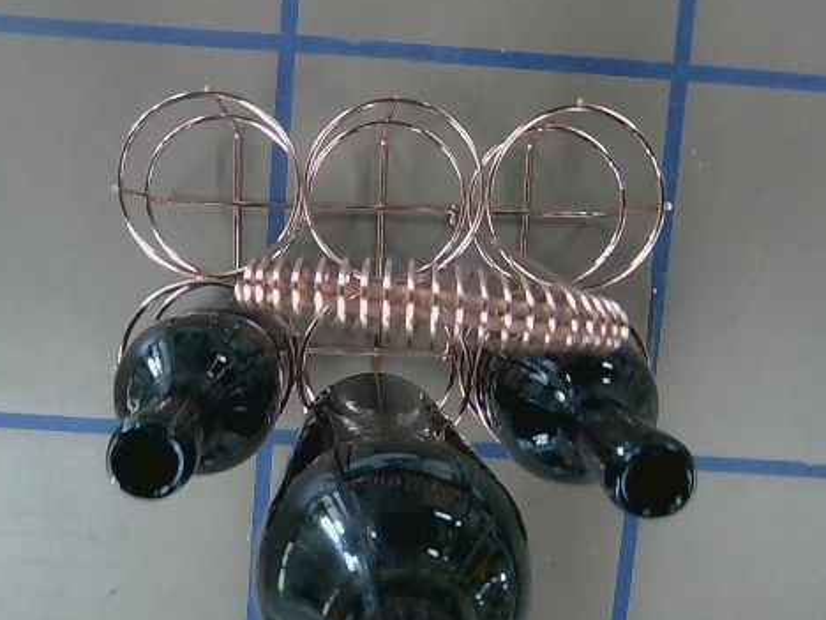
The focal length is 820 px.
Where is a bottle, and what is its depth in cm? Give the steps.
Position in the image: (202, 377)
Opposite edges: (116, 395), (277, 412)
Size in pixels = √((277 − 116)² + (412 − 395)²) = 162 px
Real size ≈ 6.8 cm
Depth = focal length × real size ÷ size in pixels = 820 × 6.8 ÷ 162 = 34.4 cm
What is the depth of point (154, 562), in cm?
51.9
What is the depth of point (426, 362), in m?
0.50
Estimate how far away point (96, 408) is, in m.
0.51
